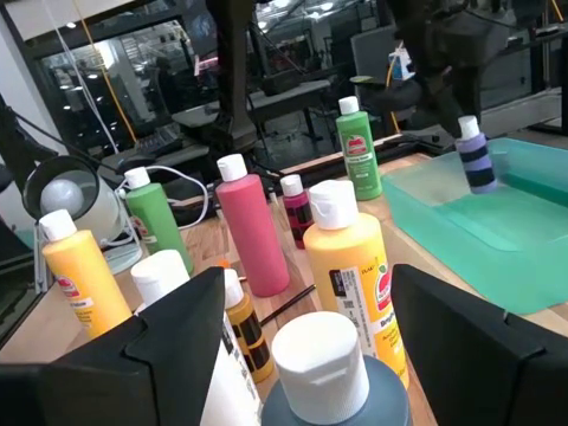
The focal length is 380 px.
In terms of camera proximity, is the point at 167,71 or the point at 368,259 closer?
the point at 368,259

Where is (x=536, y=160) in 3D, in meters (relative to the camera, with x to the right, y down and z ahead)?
(0.309, -0.064, 0.469)

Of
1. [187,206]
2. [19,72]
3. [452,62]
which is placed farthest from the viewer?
[19,72]

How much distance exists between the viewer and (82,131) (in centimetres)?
376.0

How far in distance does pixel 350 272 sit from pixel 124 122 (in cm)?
403.5

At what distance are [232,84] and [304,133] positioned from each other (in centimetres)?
394.0

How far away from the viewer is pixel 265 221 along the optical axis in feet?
1.38

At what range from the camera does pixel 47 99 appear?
11.798 feet

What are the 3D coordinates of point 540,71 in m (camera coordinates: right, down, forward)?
(2.427, -1.340, 3.631)

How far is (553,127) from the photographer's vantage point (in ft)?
9.79

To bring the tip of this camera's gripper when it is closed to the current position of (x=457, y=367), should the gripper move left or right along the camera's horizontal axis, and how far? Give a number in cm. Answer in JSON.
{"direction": "right", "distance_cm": 2.5}

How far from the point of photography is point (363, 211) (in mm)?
591

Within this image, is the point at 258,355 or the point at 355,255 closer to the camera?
the point at 355,255

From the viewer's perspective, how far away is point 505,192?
1.699 ft

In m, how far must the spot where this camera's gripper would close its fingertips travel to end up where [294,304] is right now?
0.32

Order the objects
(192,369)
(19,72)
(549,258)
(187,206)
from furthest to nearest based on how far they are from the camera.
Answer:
(19,72) > (187,206) > (549,258) > (192,369)

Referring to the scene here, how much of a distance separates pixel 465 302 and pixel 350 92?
13.330ft

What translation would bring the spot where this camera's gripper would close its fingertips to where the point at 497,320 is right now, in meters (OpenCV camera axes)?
(0.030, 0.001, -0.038)

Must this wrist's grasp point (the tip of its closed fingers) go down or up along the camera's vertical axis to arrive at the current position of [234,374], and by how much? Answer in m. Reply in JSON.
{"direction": "down", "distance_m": 0.076}

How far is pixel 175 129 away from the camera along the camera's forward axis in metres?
1.37

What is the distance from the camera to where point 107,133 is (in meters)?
3.75

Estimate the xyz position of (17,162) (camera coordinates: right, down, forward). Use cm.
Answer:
(-46.2, -8.7, 65.2)

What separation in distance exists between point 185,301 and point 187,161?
1086 mm

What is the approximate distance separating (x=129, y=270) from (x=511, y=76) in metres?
4.13

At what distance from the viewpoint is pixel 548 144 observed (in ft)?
8.92

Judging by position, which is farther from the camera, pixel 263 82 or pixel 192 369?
pixel 263 82

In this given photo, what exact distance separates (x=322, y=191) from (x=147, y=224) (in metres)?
0.34
